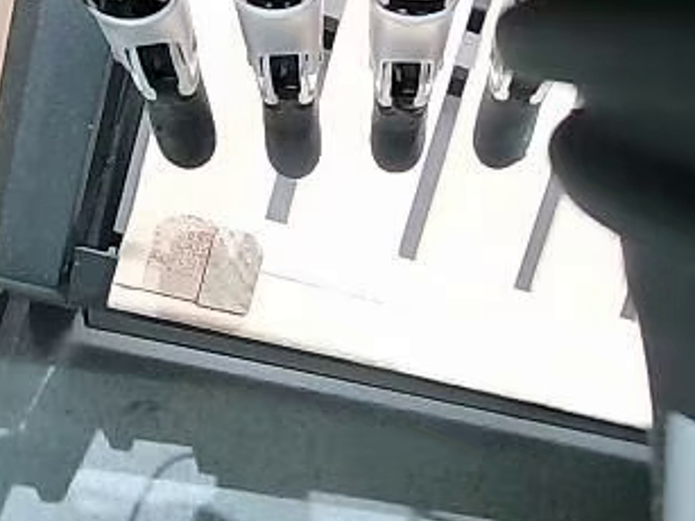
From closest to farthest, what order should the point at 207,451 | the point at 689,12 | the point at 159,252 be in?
the point at 689,12 < the point at 159,252 < the point at 207,451

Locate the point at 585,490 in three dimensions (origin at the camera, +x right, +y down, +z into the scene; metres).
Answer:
(0.280, 0.272, 0.811)

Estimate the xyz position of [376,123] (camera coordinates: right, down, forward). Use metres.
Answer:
(0.007, -0.034, 0.180)

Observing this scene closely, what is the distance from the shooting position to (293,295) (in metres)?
0.261

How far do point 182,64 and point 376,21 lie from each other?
1.66 inches

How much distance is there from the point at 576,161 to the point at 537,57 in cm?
1.0

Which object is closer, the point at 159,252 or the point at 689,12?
the point at 689,12

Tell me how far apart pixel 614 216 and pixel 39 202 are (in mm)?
227

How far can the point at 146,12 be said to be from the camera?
0.428 feet

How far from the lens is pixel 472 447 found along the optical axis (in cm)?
77.6

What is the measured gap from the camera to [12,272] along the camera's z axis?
0.257 metres

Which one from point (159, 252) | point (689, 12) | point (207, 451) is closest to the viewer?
point (689, 12)

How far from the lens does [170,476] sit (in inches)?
25.72

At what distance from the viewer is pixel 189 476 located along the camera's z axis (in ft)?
2.162

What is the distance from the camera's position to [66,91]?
0.242 metres

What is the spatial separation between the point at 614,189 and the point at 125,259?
0.713 ft

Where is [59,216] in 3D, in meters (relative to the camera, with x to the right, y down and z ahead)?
(-0.102, -0.015, 0.253)

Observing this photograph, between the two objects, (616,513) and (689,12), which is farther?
(616,513)

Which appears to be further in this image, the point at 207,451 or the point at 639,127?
the point at 207,451

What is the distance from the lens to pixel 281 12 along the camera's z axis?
14.6 cm

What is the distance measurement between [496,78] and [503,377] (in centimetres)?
14.3

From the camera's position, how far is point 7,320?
662 mm
